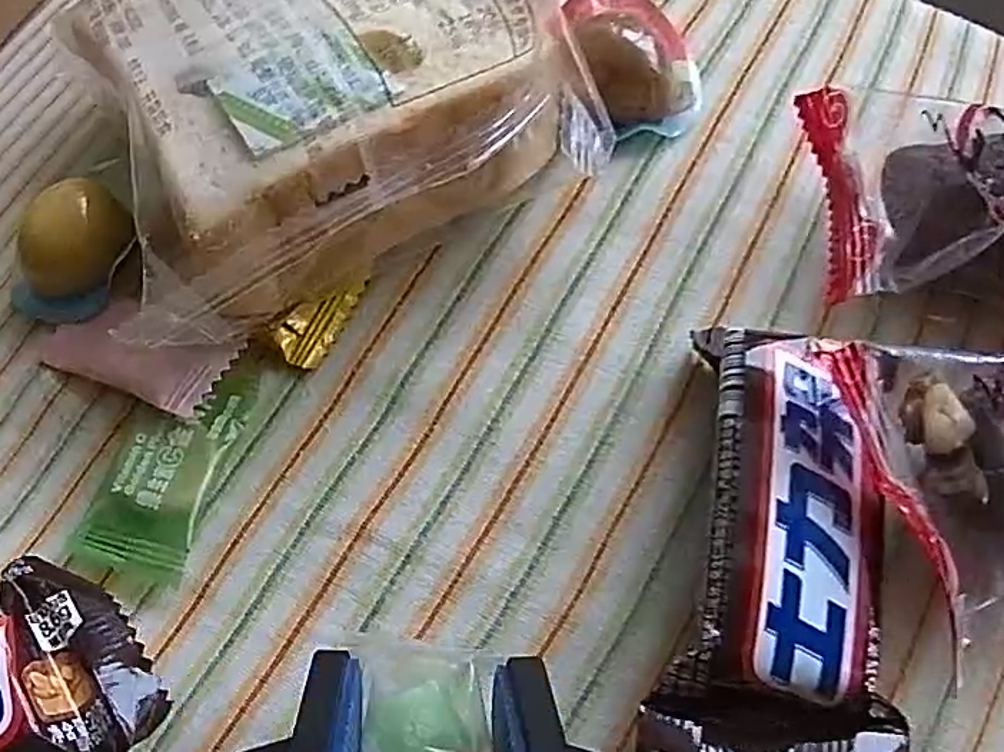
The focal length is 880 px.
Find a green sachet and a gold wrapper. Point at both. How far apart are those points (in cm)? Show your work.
Green sachet: pixel (162, 486), depth ≈ 15.5 cm
Gold wrapper: pixel (319, 322), depth ≈ 16.8 cm
Offset in the image plane ≈ 4.2 cm
Depth offset = 16.8 − 15.5 = 1.3 cm
Total distance = √(offset in the image plane² + depth offset²) = √(4.2² + 1.3²) = 4.4 cm
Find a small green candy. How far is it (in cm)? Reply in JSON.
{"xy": [422, 725], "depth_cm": 12.0}
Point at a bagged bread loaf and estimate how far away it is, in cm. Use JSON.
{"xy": [326, 100], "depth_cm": 13.9}
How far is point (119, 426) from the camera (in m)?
0.168
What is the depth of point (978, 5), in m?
0.459
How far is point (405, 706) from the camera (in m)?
0.121
